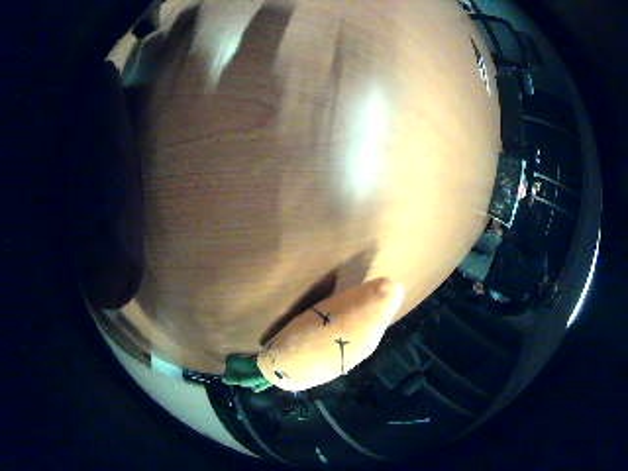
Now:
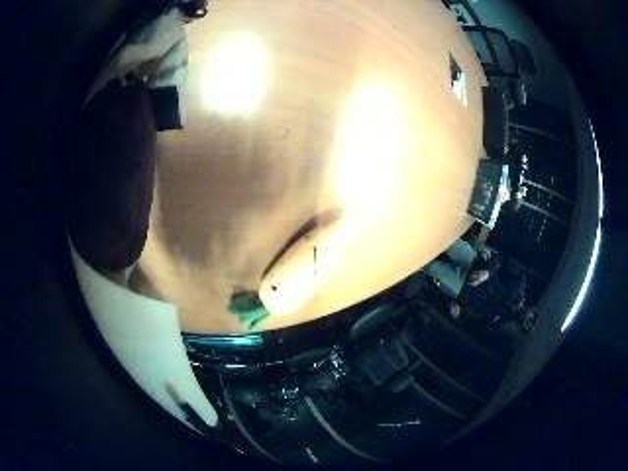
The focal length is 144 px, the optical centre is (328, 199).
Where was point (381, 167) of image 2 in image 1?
[435, 171]
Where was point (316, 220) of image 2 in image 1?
[339, 272]
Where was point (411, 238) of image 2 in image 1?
[445, 255]
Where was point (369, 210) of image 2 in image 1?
[415, 237]
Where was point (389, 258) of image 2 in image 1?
[422, 282]
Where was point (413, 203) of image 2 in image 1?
[455, 214]
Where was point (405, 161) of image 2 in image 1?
[455, 161]
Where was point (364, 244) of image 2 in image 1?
[400, 279]
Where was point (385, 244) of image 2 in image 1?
[422, 270]
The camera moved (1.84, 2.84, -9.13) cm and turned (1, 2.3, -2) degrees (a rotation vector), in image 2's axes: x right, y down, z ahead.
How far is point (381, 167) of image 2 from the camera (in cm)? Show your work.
Same point in image 1: (435, 171)
Lens distortion: too large to triangulate
Estimated depth ≈ 21.9 cm
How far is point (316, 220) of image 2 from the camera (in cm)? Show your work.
Same point in image 1: (339, 272)
Lens distortion: small
With the camera's turn undone = (339, 272) rotated by (-1, -2.3, 2) degrees = (331, 275)
Parallax in y = 275 - 220 = 55 px
Pixels from centre = 275 - 199 = 76 px
Depth = (focal length × move down - pixels from centre × move ahead) / parallax = (144 × 2.84 - 76 × (-9.13)) / 55 = (408.96 - (-693.88)) / 55 = 1102.84 / 55 = 20.1 cm
